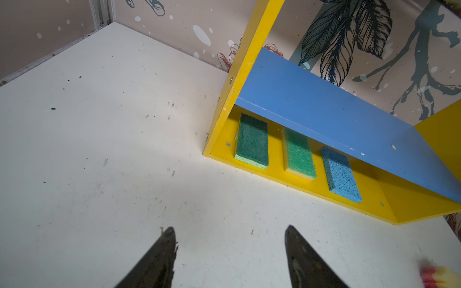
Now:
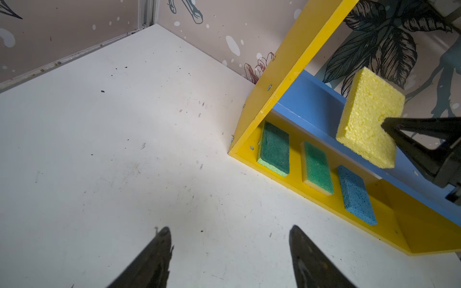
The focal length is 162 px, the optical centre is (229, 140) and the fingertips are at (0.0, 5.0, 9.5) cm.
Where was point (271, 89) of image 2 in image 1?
[232, 82]
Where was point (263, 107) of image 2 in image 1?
[225, 104]
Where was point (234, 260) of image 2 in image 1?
[213, 265]
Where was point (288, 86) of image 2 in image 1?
[245, 78]
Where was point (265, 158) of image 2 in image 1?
[242, 153]
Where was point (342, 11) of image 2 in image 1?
out of view
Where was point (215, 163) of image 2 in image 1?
[188, 167]
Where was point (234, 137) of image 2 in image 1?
[208, 136]
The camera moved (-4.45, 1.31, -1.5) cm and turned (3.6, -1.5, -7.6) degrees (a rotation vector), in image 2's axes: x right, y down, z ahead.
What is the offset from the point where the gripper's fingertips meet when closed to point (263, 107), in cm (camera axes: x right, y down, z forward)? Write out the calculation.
Match in image 1: (225, 104)
Lens distortion: small
With the camera's turn undone = (225, 104) rotated by (-3.6, 1.5, 7.6) degrees = (233, 115)
Shift in x = 233 - 263 = -30 px
Pixels from centre = 233 - 229 = 4 px
Depth = (focal length × move right - pixels from centre × move ahead) / shift = (162 × (-4.45) - 4 × (-1.5)) / (-30) = (-720.9 - (-6)) / (-30) = -714.9 / (-30) = 23.8 cm
Right of the camera ≈ 5.0 cm
Down from the camera ≈ -4.6 cm
Offset = (right, down, depth) - fingertips = (5.0, -4.6, 23.8) - (0.0, 5.0, 9.5) = (5.0, -9.6, 14.3) cm
Between the fingers? no
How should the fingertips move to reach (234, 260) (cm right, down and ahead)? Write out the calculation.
Match in image 1: (213, 265)
Lens distortion: small
With the camera's turn undone = (213, 265) rotated by (-3.6, 1.5, 7.6) degrees = (199, 278)
Shift in x = 199 - 234 = -35 px
Pixels from centre = 199 - 229 = -30 px
Depth = (focal length × move right - pixels from centre × move ahead) / shift = (162 × (-4.45) - (-30) × (-1.5)) / (-35) = (-720.9 - 45) / (-35) = -765.9 / (-35) = 21.9 cm
Right of the camera ≈ 0.6 cm
Down from the camera ≈ 15.1 cm
Offset = (right, down, depth) - fingertips = (0.6, 15.1, 21.9) - (0.0, 5.0, 9.5) = (0.6, 10.1, 12.4) cm
Between the fingers? no
